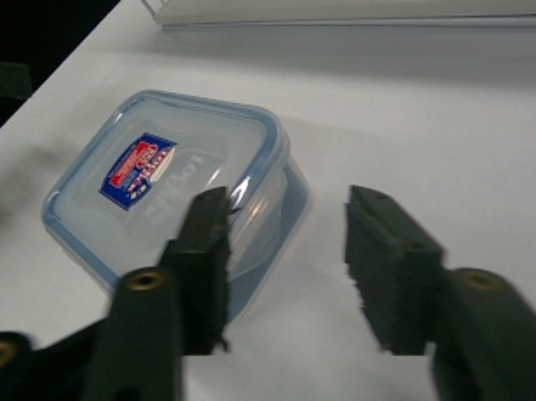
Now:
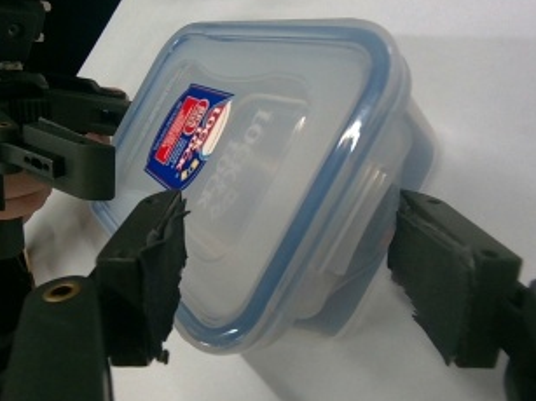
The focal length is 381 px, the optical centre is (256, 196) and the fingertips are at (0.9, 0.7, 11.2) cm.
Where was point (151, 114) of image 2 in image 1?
[107, 151]
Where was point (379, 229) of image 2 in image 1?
[264, 243]
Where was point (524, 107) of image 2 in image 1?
[362, 172]
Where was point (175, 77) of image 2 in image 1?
[131, 126]
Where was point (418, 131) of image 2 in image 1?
[294, 179]
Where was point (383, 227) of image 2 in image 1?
[267, 242]
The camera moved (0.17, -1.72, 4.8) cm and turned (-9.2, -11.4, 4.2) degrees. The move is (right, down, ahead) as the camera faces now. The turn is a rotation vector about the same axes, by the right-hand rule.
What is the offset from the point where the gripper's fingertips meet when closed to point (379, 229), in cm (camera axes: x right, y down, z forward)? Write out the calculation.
Same point in image 1: (264, 243)
Lens distortion: small
Without the rotation = (264, 243) rotated by (9.2, 11.4, -4.2) degrees = (342, 178)
Disparity in y = 178 - 229 = -51 px
Pixels from centre = 178 - 196 = -18 px
Depth = (focal length · move down - pixels from centre · move ahead) / disparity = (381 · (-1.72) - (-18) · 4.8) / (-51) = (-655.32 - (-86.4)) / (-51) = -568.92 / (-51) = 11.2 cm
Right of the camera = (x - centre x) · depth / focal length = (379 - 256) · 11.2 / 381 = 3.6 cm
Down from the camera = (y - centre y) · depth / focal length = (229 - 196) · 11.2 / 381 = 1.0 cm
From the fingertips = (right, down, depth) - fingertips = (3.6, 1.0, 11.2) - (0.9, 0.7, 11.2) = (2.7, 0.3, 0.0) cm
Is that point where the fingertips would close? maybe
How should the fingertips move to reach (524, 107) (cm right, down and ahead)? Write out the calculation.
Same point in image 1: (362, 172)
Lens distortion: small
Without the rotation = (362, 172) rotated by (9.2, 11.4, -4.2) degrees = (449, 93)
Disparity in x = 449 - 524 = -75 px
Pixels from centre = 449 - 256 = 193 px
Depth = (focal length · move right - pixels from centre · move ahead) / disparity = (381 · 0.17 - 193 · 4.8) / (-75) = (64.77 - 926.4) / (-75) = -861.63 / (-75) = 11.5 cm
Right of the camera = (x - centre x) · depth / focal length = (524 - 256) · 11.5 / 381 = 8.1 cm
Down from the camera = (y - centre y) · depth / focal length = (107 - 196) · 11.5 / 381 = -2.7 cm
From the fingertips = (right, down, depth) - fingertips = (8.1, -2.7, 11.5) - (0.9, 0.7, 11.2) = (7.2, -3.4, 0.3) cm
Is that point where the fingertips would close? no
